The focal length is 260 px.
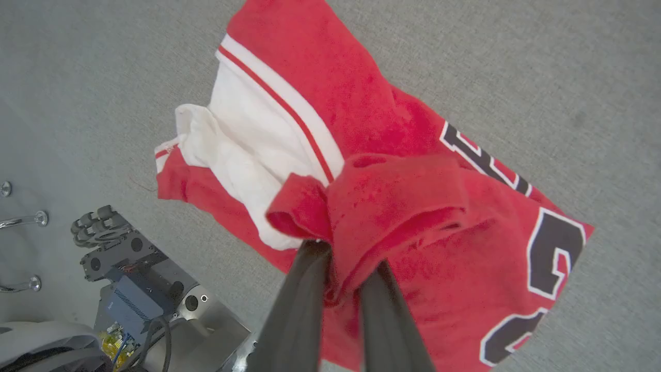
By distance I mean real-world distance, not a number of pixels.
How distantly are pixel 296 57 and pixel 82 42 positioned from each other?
22.0 centimetres

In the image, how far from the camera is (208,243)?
0.20 meters

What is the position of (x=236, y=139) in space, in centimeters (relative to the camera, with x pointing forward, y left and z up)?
(16.4, 6.0, 2.9)

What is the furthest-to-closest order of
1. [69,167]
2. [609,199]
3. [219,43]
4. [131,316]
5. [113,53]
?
[131,316]
[69,167]
[113,53]
[219,43]
[609,199]

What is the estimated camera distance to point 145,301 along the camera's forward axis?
458 mm

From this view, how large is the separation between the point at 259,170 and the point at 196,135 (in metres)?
0.05

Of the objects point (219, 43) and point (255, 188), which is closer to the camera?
point (255, 188)

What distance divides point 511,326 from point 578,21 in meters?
0.19

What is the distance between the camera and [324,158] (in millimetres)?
150

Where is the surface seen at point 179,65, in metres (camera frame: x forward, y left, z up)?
(0.193, 0.116, 0.091)

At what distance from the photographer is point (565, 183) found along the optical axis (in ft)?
0.49

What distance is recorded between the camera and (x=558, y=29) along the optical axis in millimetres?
151

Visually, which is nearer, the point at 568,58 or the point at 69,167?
the point at 568,58

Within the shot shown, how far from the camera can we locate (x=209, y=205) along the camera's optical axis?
18.4 cm

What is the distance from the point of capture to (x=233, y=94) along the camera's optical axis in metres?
0.16

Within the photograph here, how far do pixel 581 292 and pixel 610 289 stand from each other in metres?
0.02

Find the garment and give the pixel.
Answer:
[413,150]

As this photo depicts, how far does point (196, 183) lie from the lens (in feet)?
0.60
